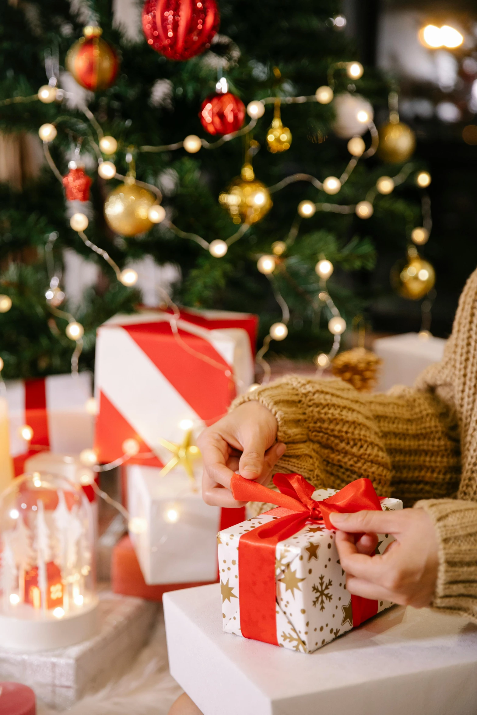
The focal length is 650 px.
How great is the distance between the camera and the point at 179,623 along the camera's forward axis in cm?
60

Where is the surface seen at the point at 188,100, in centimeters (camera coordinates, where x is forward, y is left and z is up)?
(120, 9, 47)

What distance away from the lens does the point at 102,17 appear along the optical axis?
107 centimetres

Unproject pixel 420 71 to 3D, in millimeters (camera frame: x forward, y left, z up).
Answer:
(1697, -473, 742)

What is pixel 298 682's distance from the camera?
488mm

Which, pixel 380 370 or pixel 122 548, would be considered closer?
pixel 122 548

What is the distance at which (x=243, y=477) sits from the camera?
601mm

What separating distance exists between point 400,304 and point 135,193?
1113mm

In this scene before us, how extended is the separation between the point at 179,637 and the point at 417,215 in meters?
1.02

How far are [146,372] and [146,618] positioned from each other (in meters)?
0.39

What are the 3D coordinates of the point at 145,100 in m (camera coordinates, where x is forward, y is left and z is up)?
(1.17, 0.17, 0.46)

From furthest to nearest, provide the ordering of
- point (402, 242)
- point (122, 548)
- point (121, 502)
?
1. point (402, 242)
2. point (121, 502)
3. point (122, 548)

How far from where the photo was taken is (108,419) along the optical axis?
1.10 meters

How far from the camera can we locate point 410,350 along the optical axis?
1405mm

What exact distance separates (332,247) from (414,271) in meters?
0.32

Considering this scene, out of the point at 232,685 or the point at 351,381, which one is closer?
the point at 232,685

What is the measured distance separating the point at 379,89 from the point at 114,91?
552mm

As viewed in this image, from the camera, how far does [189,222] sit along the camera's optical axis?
1.16 metres

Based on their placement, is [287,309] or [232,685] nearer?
[232,685]

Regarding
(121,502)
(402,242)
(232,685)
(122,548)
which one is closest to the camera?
(232,685)

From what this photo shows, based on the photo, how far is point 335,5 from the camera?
3.87 feet

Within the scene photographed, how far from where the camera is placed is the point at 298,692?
47 centimetres

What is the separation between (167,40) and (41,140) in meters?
0.82
